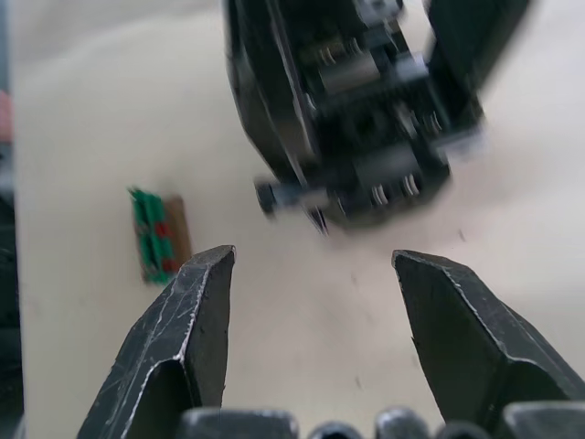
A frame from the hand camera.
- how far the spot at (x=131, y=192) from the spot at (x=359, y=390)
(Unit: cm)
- Looks like 15.1 centimeters.
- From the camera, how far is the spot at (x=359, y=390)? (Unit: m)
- Somewhere near 0.138 meters.
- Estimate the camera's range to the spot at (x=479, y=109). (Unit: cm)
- Approximately 11.6 centimeters.
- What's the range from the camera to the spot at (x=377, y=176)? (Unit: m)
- It's about 0.130 meters away.
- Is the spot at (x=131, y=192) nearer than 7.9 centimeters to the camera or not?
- No.
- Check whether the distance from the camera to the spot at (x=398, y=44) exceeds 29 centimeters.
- No.
